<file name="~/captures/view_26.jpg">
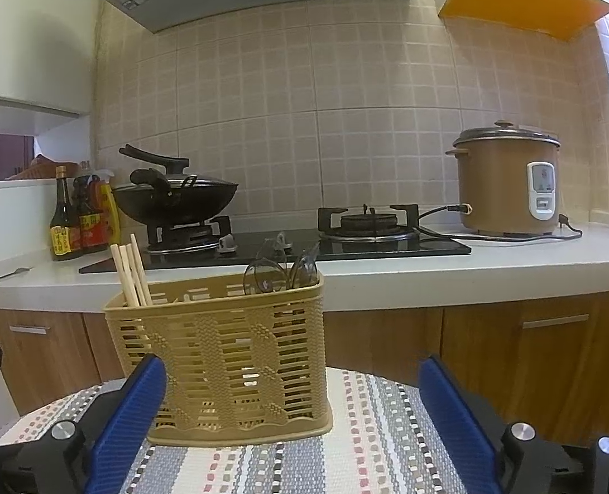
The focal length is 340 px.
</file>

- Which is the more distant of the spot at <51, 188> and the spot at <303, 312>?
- the spot at <51, 188>
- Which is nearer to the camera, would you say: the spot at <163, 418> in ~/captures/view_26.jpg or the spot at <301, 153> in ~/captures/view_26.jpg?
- the spot at <163, 418> in ~/captures/view_26.jpg
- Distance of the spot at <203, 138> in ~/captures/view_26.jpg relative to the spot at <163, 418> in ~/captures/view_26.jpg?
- 0.934 metres
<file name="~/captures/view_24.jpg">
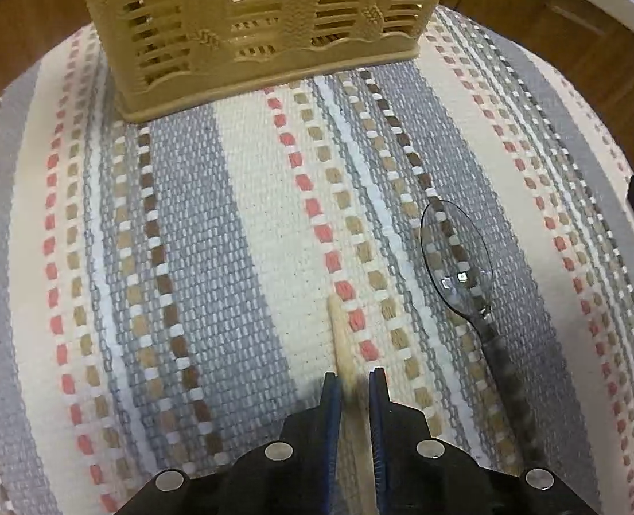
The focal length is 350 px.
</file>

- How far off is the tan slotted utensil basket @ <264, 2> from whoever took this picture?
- 0.127 metres
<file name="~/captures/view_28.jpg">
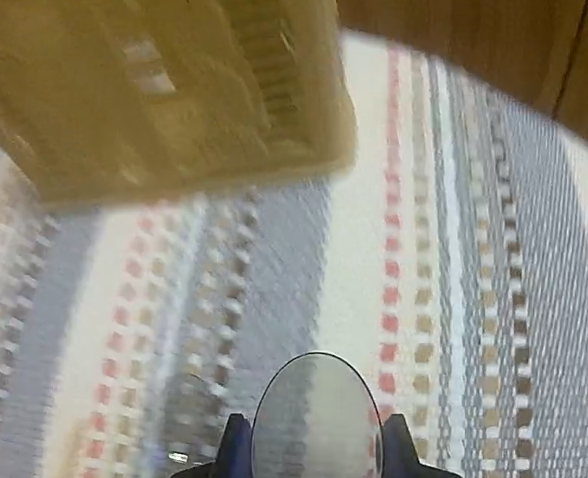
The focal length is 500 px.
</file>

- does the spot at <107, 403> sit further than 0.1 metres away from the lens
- yes
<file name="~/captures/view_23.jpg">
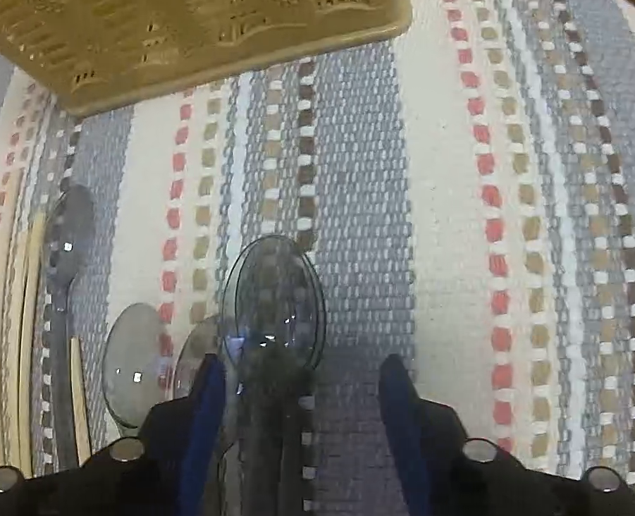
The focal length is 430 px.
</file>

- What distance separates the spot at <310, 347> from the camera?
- 0.152 metres
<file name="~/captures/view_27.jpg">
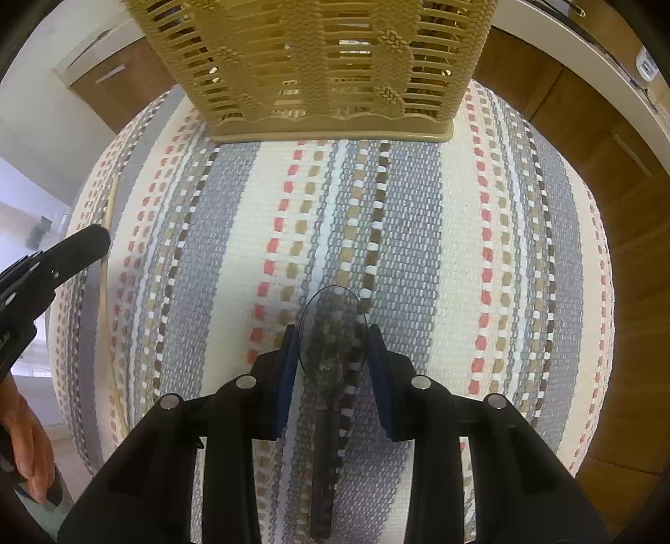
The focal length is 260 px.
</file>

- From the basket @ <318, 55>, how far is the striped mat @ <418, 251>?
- 0.121 metres
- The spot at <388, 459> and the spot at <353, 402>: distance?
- 0.042 metres
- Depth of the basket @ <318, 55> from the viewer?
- 0.096 metres
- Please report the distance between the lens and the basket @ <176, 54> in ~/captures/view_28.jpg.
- 0.188 metres
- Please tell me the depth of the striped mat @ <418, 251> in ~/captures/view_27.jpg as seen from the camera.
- 0.140 metres
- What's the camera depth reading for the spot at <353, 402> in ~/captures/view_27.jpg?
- 0.124 metres
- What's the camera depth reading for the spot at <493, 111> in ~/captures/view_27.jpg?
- 0.159 metres
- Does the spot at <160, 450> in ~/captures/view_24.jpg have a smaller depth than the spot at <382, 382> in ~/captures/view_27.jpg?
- no
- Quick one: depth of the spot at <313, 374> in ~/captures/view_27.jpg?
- 0.129 metres
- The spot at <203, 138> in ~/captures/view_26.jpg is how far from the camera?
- 1.032 metres
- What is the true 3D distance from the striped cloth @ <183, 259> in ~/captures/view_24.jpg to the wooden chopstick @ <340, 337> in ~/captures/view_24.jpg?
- 0.071 metres
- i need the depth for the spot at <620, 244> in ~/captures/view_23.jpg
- 0.137 metres
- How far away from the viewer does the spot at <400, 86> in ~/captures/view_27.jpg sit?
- 0.114 metres
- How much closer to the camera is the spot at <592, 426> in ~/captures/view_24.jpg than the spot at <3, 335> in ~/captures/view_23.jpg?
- 0.053 metres
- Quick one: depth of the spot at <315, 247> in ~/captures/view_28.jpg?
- 0.232 metres
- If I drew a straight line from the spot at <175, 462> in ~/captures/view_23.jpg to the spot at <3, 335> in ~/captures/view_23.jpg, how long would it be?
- 0.173 metres
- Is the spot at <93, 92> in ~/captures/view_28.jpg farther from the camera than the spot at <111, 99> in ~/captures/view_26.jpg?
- no
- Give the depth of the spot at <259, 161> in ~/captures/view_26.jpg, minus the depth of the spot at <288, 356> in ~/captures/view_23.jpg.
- 0.876 metres
